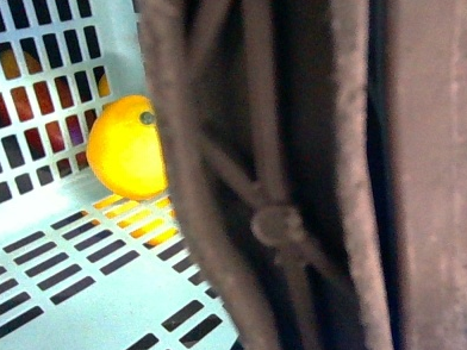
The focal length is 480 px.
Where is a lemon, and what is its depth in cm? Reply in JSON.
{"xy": [126, 149], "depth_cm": 28.2}
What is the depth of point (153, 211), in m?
0.312
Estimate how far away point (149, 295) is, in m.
0.253
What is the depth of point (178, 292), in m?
0.255
